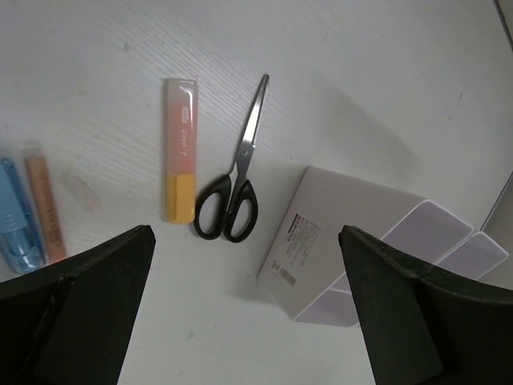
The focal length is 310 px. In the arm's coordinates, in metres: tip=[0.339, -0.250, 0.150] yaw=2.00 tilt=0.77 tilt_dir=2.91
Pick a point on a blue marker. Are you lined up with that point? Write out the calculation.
Blue marker: at (20, 241)
Spot straight below the gripper: (173, 178)
Error right in the picture ≈ -0.107 m
Error up in the picture ≈ -0.029 m
Picture right, in the arm's axes = (cos(yaw), sin(yaw)) = (cos(2.00), sin(2.00)) = (-0.416, 0.909)
Picture up, in the arm's axes = (-sin(yaw), cos(yaw)) = (-0.909, -0.416)
Move = error right × picture right + error up × picture up = -0.107 × (-0.416, 0.909) + (-0.029) × (-0.909, -0.416) = (0.071, -0.085) m
New position = tip + move = (0.339, -0.250) + (0.071, -0.085) = (0.410, -0.335) m
Distance to move = √(0.071² + (-0.085)²) = 0.111 m
Lined up (within 0.02 m)? 0.111 ≥ 0.02, so no
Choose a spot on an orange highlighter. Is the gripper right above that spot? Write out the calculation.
Orange highlighter: at (182, 91)
Spot straight below the gripper: (173, 178)
Error right in the picture ≈ 0.013 m
Error up in the picture ≈ 0.065 m
Picture right, in the arm's axes = (cos(yaw), sin(yaw)) = (cos(2.00), sin(2.00)) = (-0.416, 0.909)
Picture up, in the arm's axes = (-sin(yaw), cos(yaw)) = (-0.909, -0.416)
Move = error right × picture right + error up × picture up = 0.013 × (-0.416, 0.909) + 0.065 × (-0.909, -0.416) = (-0.064, -0.015) m
New position = tip + move = (0.339, -0.250) + (-0.064, -0.015) = (0.275, -0.265) m
Distance to move = √((-0.064)² + (-0.015)²) = 0.066 m
Lined up (within 0.02 m)? 0.066 ≥ 0.02, so no
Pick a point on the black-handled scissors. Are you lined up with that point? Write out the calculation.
Black-handled scissors: at (230, 200)
Spot straight below the gripper: (173, 178)
Error right in the picture ≈ 0.053 m
Error up in the picture ≈ -0.031 m
Picture right, in the arm's axes = (cos(yaw), sin(yaw)) = (cos(2.00), sin(2.00)) = (-0.416, 0.909)
Picture up, in the arm's axes = (-sin(yaw), cos(yaw)) = (-0.909, -0.416)
Move = error right × picture right + error up × picture up = 0.053 × (-0.416, 0.909) + (-0.031) × (-0.909, -0.416) = (0.006, 0.061) m
New position = tip + move = (0.339, -0.250) + (0.006, 0.061) = (0.345, -0.189) m
Distance to move = √(0.006² + 0.061²) = 0.061 m
Lined up (within 0.02 m)? 0.061 ≥ 0.02, so no
